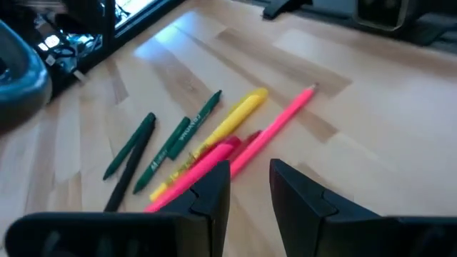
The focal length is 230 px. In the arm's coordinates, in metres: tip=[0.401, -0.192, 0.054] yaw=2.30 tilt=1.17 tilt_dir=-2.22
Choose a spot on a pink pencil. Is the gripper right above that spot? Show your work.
Pink pencil: at (275, 128)
Going straight down, the gripper lands at: (282, 217)
Error right in the picture ≈ 0.008 m (measured parallel to the ground, though from here the point appears left of the landing spot)
Error up in the picture ≈ 0.067 m
Picture right, in the arm's axes = (cos(yaw), sin(yaw)) = (cos(2.30), sin(2.30)) = (-0.666, 0.746)
Picture up, in the arm's axes = (-sin(yaw), cos(yaw)) = (-0.746, -0.666)
Move = error right · picture right + error up · picture up = 0.008 · (-0.666, 0.746) + 0.067 · (-0.746, -0.666) = (-0.055, -0.039) m
Target = tip + move = (0.401, -0.192) + (-0.055, -0.039) = (0.346, -0.231) m
Distance to move = √((-0.055)² + (-0.039)²) = 0.067 m
Lined up (within 0.02 m)? 0.067 ≥ 0.02, so no
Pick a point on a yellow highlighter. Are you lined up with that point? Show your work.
Yellow highlighter: at (239, 117)
Going straight down, the gripper lands at: (282, 217)
Error right in the picture ≈ -0.021 m
Error up in the picture ≈ 0.089 m
Picture right, in the arm's axes = (cos(yaw), sin(yaw)) = (cos(2.30), sin(2.30)) = (-0.666, 0.746)
Picture up, in the arm's axes = (-sin(yaw), cos(yaw)) = (-0.746, -0.666)
Move = error right · picture right + error up · picture up = -0.021 · (-0.666, 0.746) + 0.089 · (-0.746, -0.666) = (-0.052, -0.075) m
Target = tip + move = (0.401, -0.192) + (-0.052, -0.075) = (0.349, -0.267) m
Distance to move = √((-0.052)² + (-0.075)²) = 0.091 m
Lined up (within 0.02 m)? 0.091 ≥ 0.02, so no
